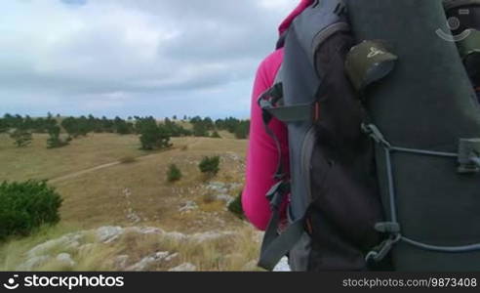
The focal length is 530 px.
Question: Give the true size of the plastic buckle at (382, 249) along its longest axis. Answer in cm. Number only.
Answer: 6.9

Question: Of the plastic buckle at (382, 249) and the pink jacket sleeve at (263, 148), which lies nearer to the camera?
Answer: plastic buckle

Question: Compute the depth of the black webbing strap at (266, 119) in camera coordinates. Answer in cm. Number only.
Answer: 96.1

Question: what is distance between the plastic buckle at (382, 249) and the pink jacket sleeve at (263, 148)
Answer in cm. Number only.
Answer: 31.7

